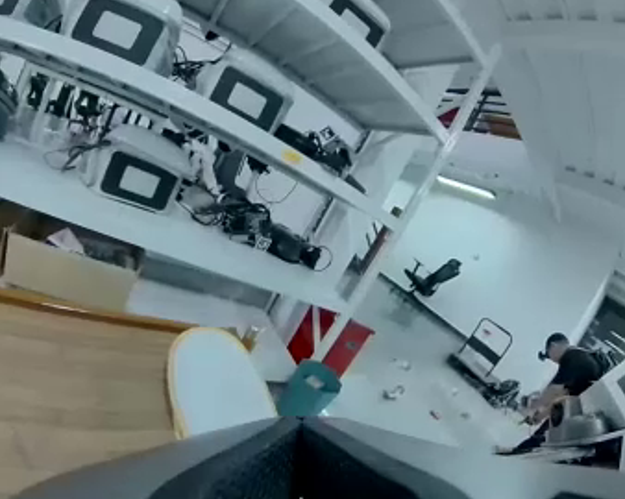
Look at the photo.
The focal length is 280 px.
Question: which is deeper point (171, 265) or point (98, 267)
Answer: point (171, 265)

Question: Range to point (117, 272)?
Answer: 2.4 feet

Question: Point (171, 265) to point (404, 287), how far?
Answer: 14.0 feet

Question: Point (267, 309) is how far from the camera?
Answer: 5.6 feet

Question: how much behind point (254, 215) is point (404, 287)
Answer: 12.1 feet

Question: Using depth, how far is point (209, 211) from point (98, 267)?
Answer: 1.9 feet

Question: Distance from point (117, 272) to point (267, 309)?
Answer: 3.6 feet

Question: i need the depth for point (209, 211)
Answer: 4.0 feet

